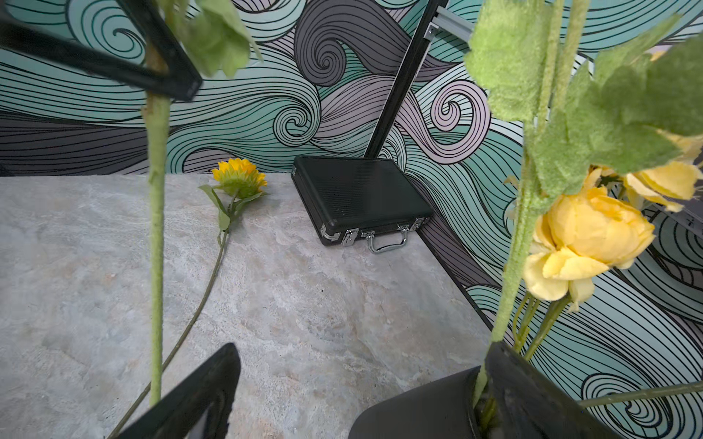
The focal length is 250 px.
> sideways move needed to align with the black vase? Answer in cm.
Right: 5.6 cm.
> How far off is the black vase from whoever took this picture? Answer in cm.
19.2 cm.
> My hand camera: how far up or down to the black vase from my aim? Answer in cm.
Down: 12.5 cm.
